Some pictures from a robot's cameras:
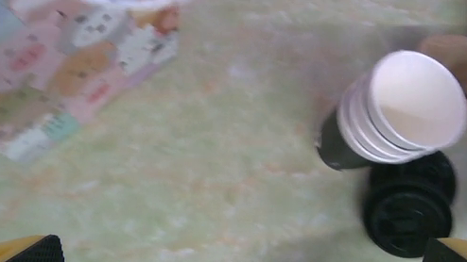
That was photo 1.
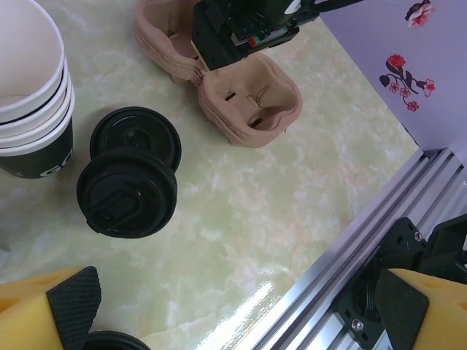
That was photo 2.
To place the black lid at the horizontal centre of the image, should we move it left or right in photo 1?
left
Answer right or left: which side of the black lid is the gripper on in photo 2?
right
